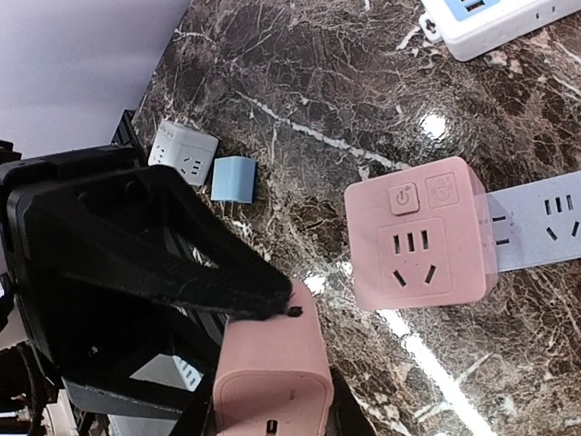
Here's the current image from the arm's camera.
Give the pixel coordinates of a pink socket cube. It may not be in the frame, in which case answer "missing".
(420, 235)
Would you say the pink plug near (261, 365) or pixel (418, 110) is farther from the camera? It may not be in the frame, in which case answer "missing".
Pixel (418, 110).
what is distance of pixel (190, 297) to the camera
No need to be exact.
3 inches.
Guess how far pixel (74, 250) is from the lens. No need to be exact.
3 inches.
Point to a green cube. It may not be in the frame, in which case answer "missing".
missing
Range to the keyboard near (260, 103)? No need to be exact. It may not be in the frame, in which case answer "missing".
missing
